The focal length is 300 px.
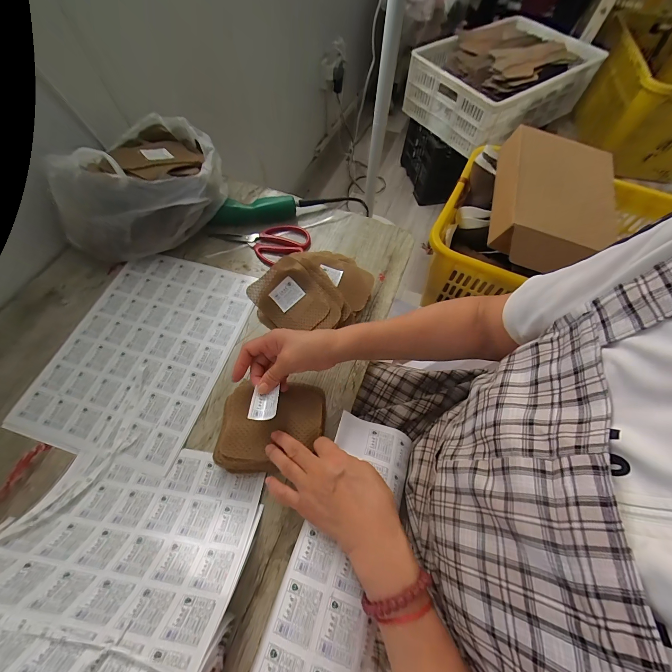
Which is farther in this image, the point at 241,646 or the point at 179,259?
the point at 179,259

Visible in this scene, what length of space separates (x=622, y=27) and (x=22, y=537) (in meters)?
2.821

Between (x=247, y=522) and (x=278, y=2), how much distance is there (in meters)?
1.242

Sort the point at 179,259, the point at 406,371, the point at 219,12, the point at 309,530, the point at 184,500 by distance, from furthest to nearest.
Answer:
the point at 219,12, the point at 179,259, the point at 406,371, the point at 184,500, the point at 309,530

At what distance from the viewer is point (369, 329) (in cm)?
38.0

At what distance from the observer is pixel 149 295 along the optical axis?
52.1 cm

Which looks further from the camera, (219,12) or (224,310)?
(219,12)

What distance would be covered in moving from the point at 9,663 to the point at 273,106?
5.043 ft

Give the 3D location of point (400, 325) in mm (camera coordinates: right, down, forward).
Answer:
(84, -14, 389)

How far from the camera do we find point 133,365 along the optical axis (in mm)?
456

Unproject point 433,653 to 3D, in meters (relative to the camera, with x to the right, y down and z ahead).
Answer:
(0.075, 0.244, 0.229)

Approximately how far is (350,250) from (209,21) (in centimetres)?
101.4

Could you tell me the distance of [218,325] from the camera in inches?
19.47

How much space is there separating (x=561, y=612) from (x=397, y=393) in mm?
311

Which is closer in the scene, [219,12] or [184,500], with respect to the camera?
[184,500]

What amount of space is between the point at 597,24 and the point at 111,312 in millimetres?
2367

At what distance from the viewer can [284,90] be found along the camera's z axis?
1.132 meters

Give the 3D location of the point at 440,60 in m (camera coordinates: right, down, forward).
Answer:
(0.384, -1.014, 1.096)

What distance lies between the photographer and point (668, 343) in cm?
17.6

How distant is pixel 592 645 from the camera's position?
0.475 feet

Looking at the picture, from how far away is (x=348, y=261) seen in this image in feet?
1.728

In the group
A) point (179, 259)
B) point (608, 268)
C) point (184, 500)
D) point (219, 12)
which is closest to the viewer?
point (608, 268)

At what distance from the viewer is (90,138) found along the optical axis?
0.550 metres
